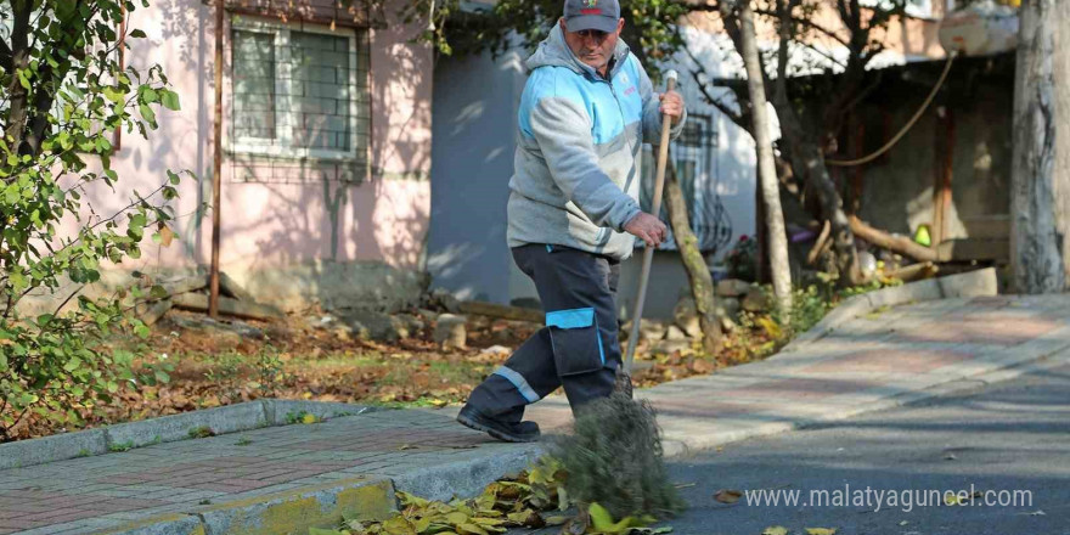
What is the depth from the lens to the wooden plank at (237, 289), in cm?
1182.8
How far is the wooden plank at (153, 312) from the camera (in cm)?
1075.0
